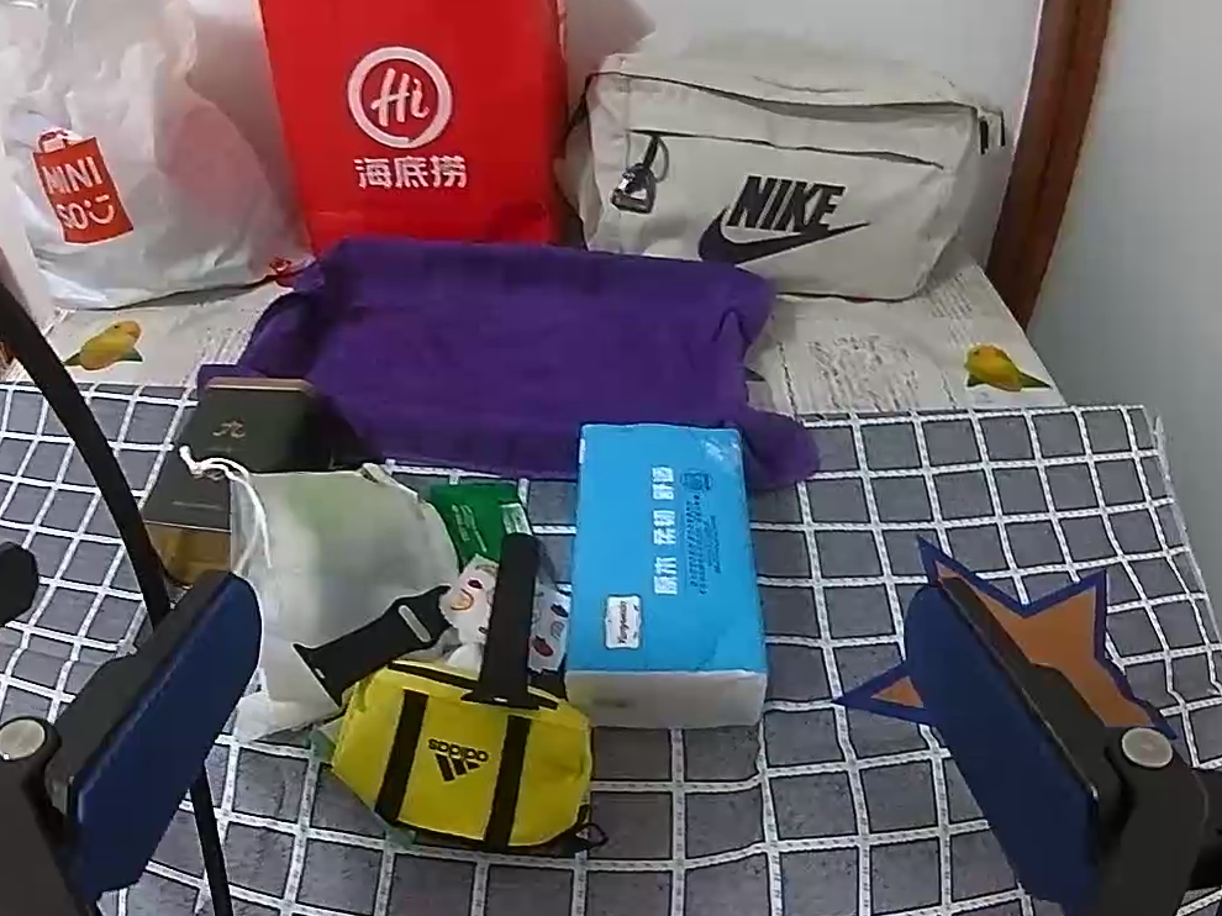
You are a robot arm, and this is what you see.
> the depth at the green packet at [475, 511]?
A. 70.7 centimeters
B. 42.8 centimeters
B.
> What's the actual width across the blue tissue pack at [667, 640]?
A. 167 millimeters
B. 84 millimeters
B.
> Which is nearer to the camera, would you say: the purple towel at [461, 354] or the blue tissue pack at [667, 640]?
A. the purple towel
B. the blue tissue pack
B.
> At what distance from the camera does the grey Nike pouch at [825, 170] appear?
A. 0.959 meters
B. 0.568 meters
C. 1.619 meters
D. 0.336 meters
B.
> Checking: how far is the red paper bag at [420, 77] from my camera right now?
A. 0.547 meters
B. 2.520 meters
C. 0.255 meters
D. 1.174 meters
A.
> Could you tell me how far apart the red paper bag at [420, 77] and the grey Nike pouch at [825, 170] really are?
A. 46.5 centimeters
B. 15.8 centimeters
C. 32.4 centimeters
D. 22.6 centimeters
C.
